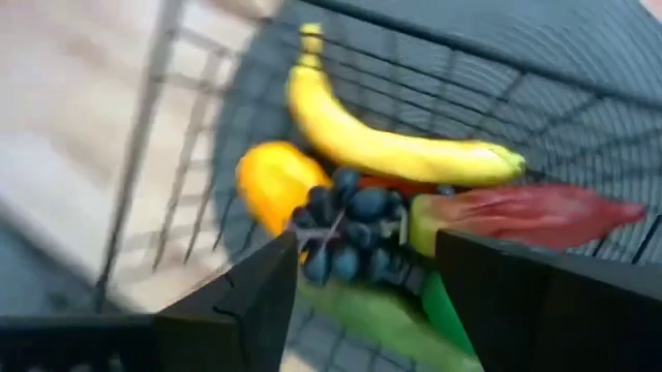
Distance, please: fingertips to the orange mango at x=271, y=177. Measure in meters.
0.12 meters.
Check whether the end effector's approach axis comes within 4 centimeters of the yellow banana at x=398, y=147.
Yes.
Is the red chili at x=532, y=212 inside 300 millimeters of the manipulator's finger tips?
Yes.
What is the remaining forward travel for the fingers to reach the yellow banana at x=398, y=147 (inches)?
5 inches.
